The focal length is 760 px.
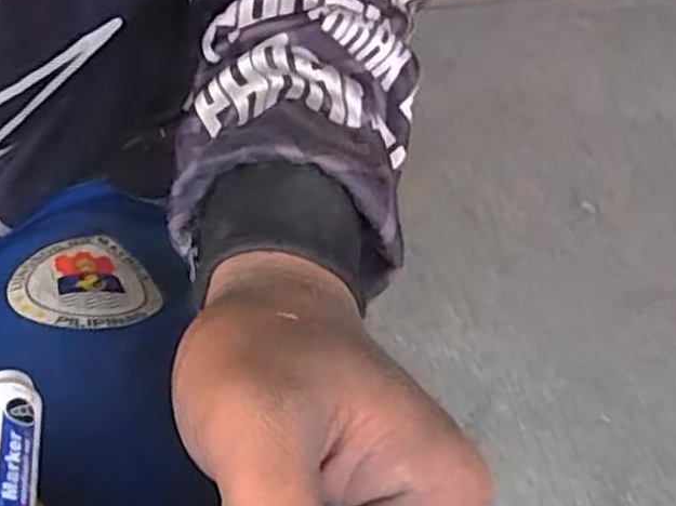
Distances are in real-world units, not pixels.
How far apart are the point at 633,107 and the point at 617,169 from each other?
105 millimetres

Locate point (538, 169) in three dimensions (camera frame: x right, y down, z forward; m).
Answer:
(0.214, -0.086, 0.931)

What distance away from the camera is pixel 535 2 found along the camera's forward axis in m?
1.048

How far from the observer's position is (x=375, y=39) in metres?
0.272

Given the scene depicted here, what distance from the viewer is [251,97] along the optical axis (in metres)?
0.267

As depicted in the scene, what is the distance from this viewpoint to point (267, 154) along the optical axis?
0.227m

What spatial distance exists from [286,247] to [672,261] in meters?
0.740

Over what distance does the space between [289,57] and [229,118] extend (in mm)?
31

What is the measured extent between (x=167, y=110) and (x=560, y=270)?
0.578 m

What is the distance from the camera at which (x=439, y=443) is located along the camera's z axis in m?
0.164

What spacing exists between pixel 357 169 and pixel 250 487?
0.367 feet

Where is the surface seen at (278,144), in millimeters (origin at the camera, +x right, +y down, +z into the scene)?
(-18, -30, 224)

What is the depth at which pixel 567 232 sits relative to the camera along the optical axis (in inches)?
34.90

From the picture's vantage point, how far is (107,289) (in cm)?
28.5

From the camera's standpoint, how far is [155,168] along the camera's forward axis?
38.9cm

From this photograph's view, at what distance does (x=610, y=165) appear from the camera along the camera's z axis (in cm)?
92.6

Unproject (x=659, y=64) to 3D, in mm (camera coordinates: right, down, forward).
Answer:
(365, -210, 1026)
